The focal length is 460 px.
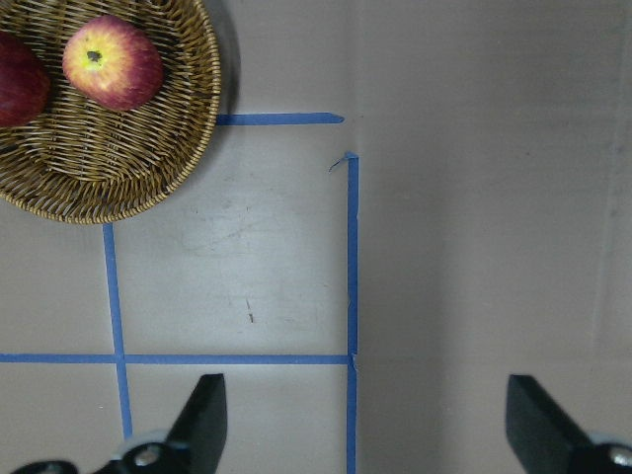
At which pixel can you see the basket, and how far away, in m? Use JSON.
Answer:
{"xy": [148, 187], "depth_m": 0.411}

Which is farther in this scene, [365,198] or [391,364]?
[391,364]

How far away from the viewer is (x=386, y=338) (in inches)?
17.85

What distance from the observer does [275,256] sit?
0.441 meters

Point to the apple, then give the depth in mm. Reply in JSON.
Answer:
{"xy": [114, 60], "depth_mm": 349}

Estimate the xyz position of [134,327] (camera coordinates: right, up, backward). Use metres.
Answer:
(-0.186, -0.092, -0.458)

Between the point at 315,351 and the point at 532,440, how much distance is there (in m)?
0.342

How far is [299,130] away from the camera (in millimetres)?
419

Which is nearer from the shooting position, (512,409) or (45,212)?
(512,409)

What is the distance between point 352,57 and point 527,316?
0.297 metres

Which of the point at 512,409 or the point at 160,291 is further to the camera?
the point at 160,291

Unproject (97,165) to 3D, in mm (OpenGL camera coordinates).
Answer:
(-206, 65, -422)

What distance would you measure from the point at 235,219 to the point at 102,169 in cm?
13.0

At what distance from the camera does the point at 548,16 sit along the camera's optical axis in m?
0.396

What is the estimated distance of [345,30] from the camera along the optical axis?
402mm

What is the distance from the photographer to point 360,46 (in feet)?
1.326

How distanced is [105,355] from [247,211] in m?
0.211

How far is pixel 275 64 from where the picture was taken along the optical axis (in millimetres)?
409

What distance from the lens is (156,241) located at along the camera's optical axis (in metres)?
0.441
